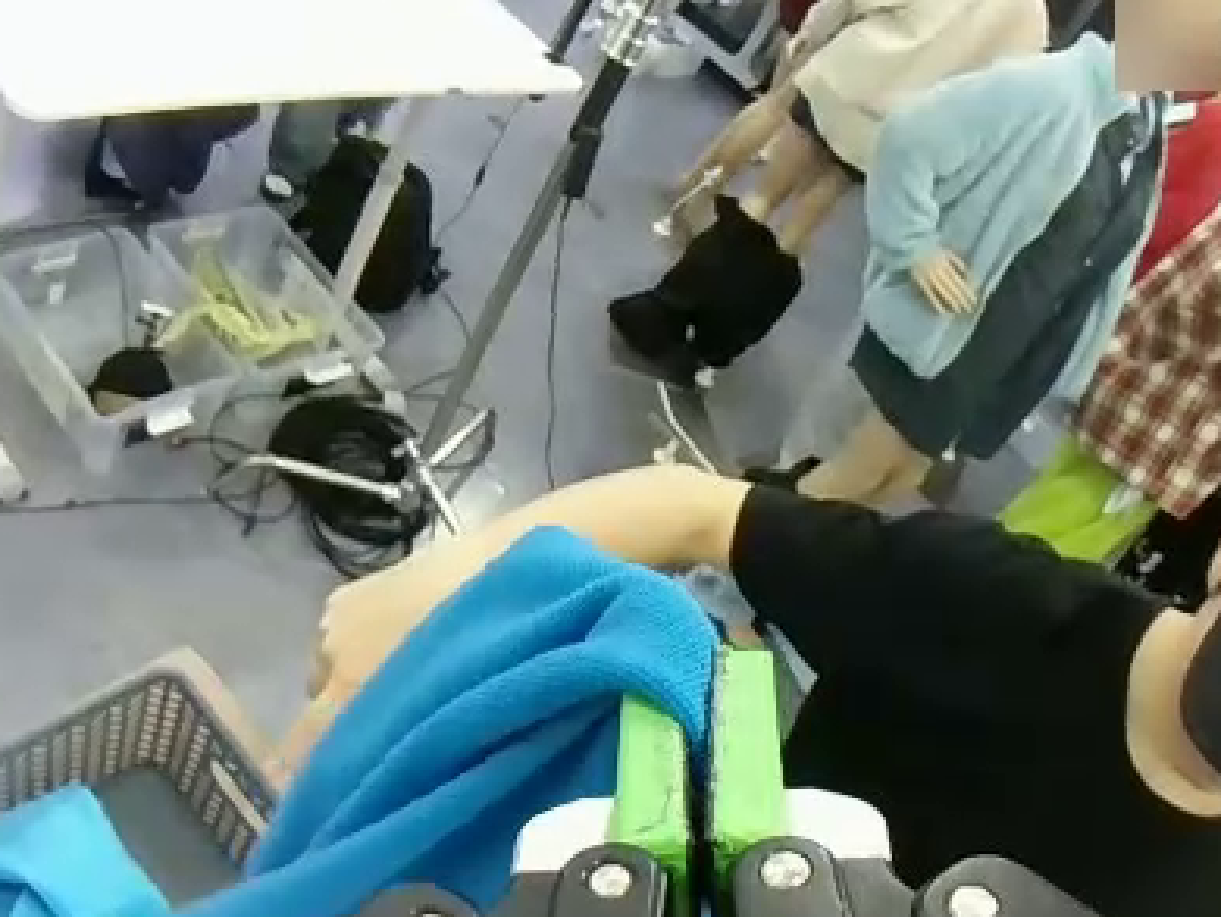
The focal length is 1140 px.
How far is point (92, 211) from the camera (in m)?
2.439
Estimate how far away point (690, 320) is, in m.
3.190
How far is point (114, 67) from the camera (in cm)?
140.3
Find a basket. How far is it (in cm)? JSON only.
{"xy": [189, 805], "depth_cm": 80.8}
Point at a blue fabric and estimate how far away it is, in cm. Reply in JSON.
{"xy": [36, 887], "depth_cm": 60.8}
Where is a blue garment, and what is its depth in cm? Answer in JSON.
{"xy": [981, 151], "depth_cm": 180.2}
